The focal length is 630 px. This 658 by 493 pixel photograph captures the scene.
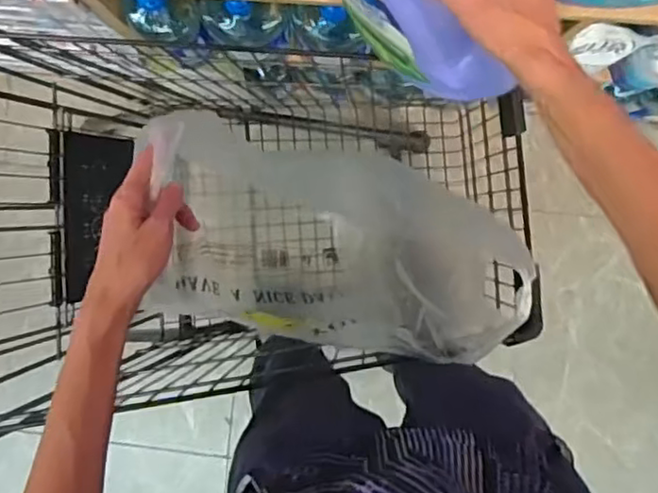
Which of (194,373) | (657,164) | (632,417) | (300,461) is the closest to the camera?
(657,164)

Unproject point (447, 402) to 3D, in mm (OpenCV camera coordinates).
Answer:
(111, 147, 647)

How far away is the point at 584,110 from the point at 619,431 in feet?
3.972

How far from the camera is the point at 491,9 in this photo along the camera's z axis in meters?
0.423

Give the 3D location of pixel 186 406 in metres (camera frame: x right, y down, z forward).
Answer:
(-0.324, 0.349, 1.440)

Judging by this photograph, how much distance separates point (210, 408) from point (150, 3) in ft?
3.045

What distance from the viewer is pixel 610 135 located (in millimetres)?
408

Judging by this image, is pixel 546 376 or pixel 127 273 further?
pixel 546 376

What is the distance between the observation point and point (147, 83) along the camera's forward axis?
874mm

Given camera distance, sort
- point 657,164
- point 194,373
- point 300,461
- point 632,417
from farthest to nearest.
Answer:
point 632,417
point 194,373
point 300,461
point 657,164

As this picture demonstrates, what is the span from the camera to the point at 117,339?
45.9cm

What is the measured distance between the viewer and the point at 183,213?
528 millimetres

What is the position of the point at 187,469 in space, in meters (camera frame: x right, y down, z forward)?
(-0.332, 0.503, 1.498)

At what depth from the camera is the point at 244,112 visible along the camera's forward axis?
982mm

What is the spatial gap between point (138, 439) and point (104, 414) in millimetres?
1098

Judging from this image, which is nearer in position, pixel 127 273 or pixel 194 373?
pixel 127 273

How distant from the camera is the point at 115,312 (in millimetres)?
454

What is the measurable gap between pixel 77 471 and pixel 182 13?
62.1cm

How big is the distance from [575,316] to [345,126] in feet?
2.442

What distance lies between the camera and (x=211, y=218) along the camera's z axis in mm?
1012

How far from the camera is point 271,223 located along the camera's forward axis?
100.4cm

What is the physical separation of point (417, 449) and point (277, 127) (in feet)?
2.028

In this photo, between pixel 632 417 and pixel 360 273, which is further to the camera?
pixel 632 417
